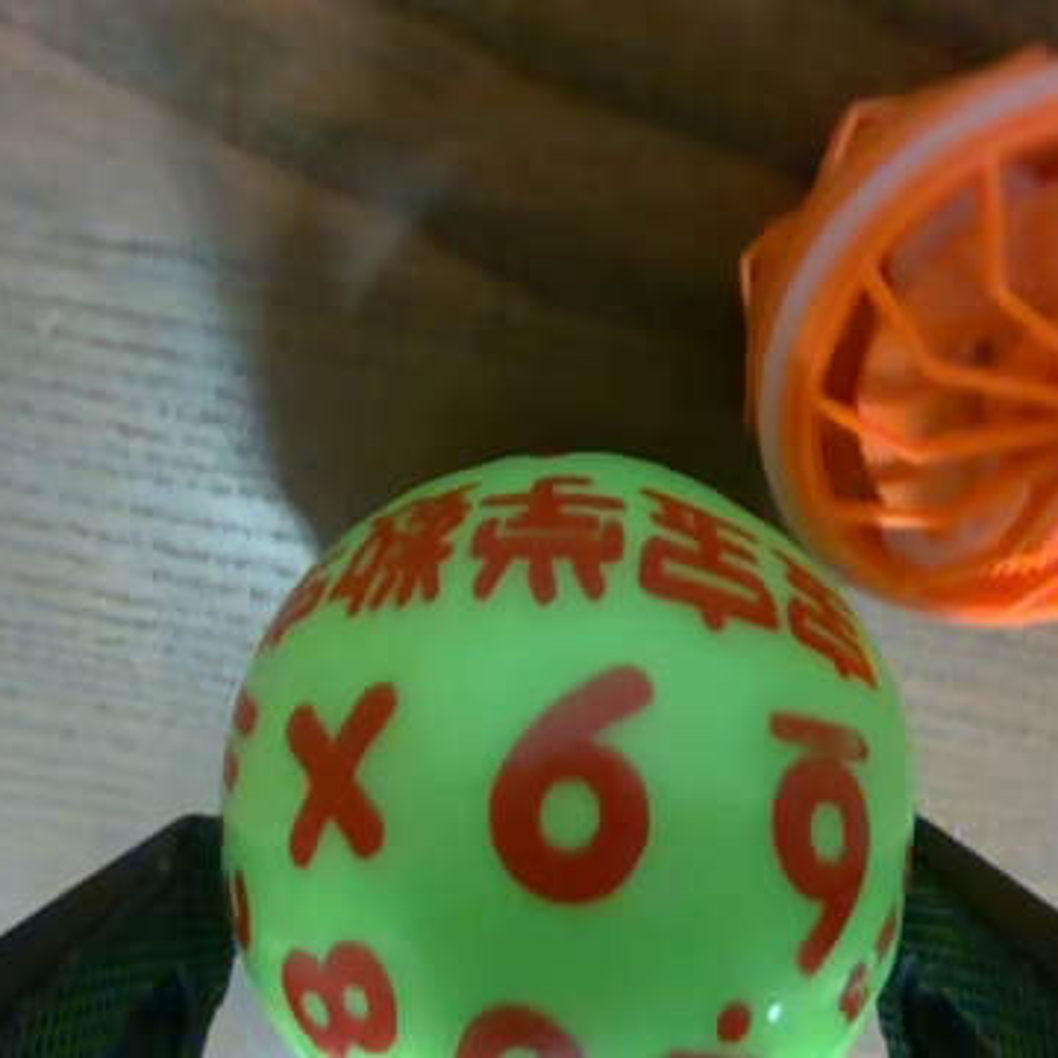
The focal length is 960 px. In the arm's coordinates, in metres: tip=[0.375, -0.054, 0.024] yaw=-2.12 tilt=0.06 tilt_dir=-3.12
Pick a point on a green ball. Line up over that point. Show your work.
Green ball: pixel (571, 780)
Spot straight below the gripper: (519, 658)
Gap right in the picture ≈ 0.003 m
Gap up in the picture ≈ 0.028 m (as if seen from straight overhead; perspective puts the point's pixel below the landing spot)
Picture right, in the arm's axes = (cos(yaw), sin(yaw)) = (cos(-2.12), sin(-2.12)) = (-0.522, -0.853)
Picture up, in the arm's axes = (-sin(yaw), cos(yaw)) = (0.853, -0.522)
Move = gap right × picture right + gap up × picture up = 0.003 × (-0.522, -0.853) + 0.028 × (0.853, -0.522) = (0.022, -0.017) m
Target = tip + move = (0.375, -0.054) + (0.022, -0.017) = (0.397, -0.071) m
Distance to move = √(0.022² + (-0.017)²) = 0.028 m
Lined up before moving (within 0.02 m)? 0.028 ≥ 0.02, so no
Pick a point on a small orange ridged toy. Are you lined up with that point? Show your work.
Small orange ridged toy: pixel (1053, 283)
Spot straight below the gripper: (519, 658)
Gap right in the picture ≈ 0.043 m
Gap up in the picture ≈ 0.057 m
Picture right, in the arm's axes = (cos(yaw), sin(yaw)) = (cos(-2.12), sin(-2.12)) = (-0.522, -0.853)
Picture up, in the arm's axes = (-sin(yaw), cos(yaw)) = (0.853, -0.522)
Move = gap right × picture right + gap up × picture up = 0.043 × (-0.522, -0.853) + 0.057 × (0.853, -0.522) = (0.026, -0.066) m
Target = tip + move = (0.375, -0.054) + (0.026, -0.066) = (0.401, -0.120) m
Distance to move = √(0.026² + (-0.066)²) = 0.071 m
Lined up (within 0.02 m)? 0.071 ≥ 0.02, so no
